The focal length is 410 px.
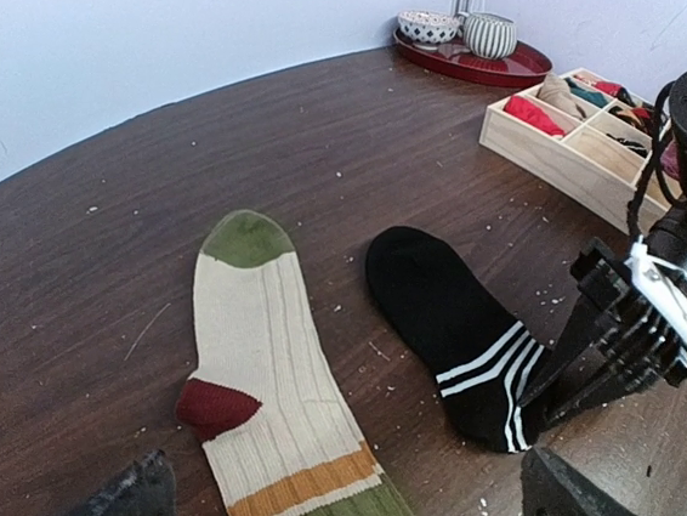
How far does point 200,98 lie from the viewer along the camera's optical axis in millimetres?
524

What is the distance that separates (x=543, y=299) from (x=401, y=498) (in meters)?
0.190

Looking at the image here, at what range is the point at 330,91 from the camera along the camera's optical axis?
53.4cm

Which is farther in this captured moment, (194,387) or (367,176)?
(367,176)

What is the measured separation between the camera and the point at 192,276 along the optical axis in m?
0.303

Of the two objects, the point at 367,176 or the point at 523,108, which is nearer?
the point at 367,176

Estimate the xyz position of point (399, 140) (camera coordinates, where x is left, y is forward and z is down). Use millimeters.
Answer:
(-64, 447, -133)

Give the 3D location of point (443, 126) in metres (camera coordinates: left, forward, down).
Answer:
(-0.122, 0.472, -0.161)

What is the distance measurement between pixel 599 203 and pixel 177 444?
42.9cm

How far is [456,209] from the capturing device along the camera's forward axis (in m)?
0.365

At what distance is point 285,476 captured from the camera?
0.196 meters

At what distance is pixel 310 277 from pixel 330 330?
0.164 feet

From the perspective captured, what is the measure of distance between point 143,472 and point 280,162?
36.5cm

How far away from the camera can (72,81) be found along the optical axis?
0.421 metres

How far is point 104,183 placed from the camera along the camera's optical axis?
0.390 meters

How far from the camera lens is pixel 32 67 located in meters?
0.373

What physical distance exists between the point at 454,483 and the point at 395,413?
0.185 ft

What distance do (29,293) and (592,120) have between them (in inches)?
25.24

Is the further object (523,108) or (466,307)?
(523,108)

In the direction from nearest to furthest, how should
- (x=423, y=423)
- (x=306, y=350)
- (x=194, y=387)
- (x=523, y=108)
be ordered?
(x=194, y=387)
(x=423, y=423)
(x=306, y=350)
(x=523, y=108)

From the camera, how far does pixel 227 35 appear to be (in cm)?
52.8

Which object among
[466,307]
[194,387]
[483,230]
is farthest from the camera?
[483,230]

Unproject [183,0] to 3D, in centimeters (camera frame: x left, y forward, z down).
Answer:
(21.8, 45.4, -35.3)
